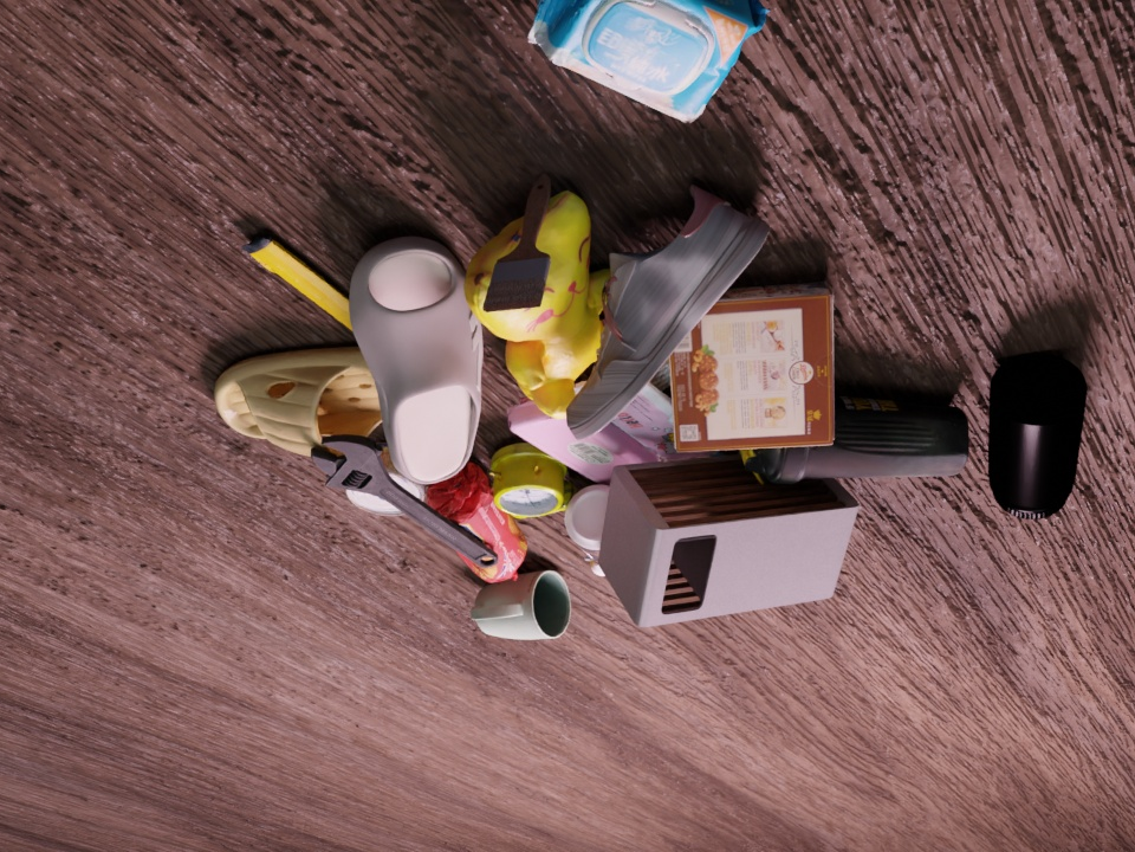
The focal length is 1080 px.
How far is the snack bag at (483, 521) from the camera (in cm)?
121.7
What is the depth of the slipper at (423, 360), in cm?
96.2
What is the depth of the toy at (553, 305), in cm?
92.3
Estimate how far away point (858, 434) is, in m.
1.03
